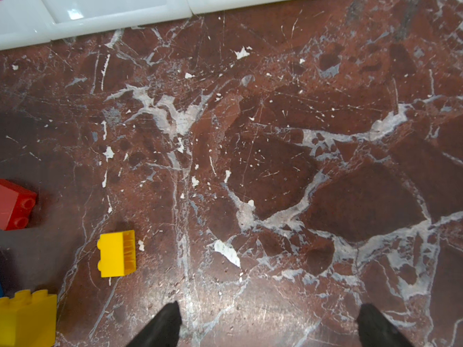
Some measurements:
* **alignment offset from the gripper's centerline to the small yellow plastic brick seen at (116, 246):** Left 116 millimetres; down 41 millimetres
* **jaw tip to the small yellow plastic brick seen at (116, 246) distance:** 148 millimetres
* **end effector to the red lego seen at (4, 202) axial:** 109 millimetres
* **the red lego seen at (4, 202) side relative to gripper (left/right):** Left
